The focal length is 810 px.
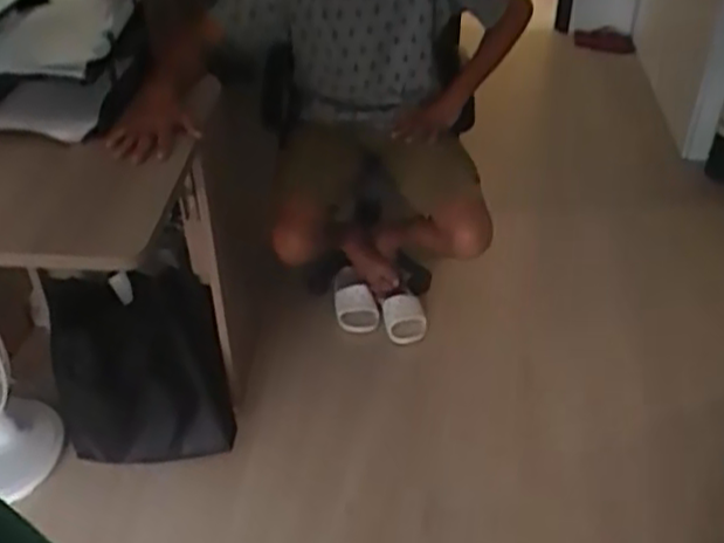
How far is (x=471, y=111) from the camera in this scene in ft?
5.81

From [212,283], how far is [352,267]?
644 millimetres

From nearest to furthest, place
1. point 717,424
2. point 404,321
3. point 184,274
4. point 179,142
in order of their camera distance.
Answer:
point 717,424
point 179,142
point 184,274
point 404,321

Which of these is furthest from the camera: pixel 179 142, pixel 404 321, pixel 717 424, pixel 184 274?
pixel 404 321

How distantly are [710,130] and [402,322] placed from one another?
87.4cm

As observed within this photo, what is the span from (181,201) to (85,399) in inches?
18.83

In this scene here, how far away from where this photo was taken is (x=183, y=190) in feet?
5.85

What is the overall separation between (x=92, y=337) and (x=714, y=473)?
131.8cm

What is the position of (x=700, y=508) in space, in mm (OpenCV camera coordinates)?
(669, 469, 1559)

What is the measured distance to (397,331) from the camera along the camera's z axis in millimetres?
2090

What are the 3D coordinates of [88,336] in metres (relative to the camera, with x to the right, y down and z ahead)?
(-0.592, 0.141, 1.785)

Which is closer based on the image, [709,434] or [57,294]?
[709,434]

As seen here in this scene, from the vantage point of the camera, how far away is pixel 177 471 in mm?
2296

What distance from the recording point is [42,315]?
7.267 feet

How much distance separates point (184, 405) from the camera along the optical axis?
6.140 ft

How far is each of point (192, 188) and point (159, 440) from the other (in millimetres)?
572

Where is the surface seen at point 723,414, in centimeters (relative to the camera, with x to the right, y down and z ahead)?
(68.4, 27.2, 148.9)

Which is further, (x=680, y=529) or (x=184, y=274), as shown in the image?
(x=184, y=274)

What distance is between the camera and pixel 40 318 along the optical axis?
2218 millimetres

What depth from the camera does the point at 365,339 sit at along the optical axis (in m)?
2.19

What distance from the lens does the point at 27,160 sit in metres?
1.62

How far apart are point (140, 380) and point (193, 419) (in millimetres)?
155

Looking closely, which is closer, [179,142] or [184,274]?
[179,142]
